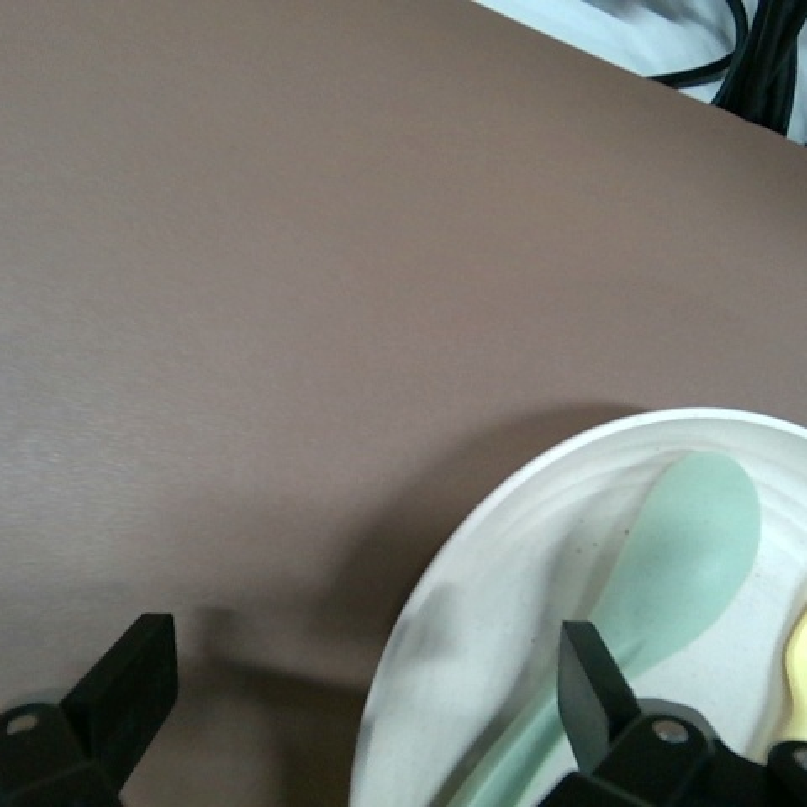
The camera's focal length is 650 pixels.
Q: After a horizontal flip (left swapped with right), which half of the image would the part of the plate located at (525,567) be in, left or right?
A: left
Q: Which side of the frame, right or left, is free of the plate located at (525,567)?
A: left
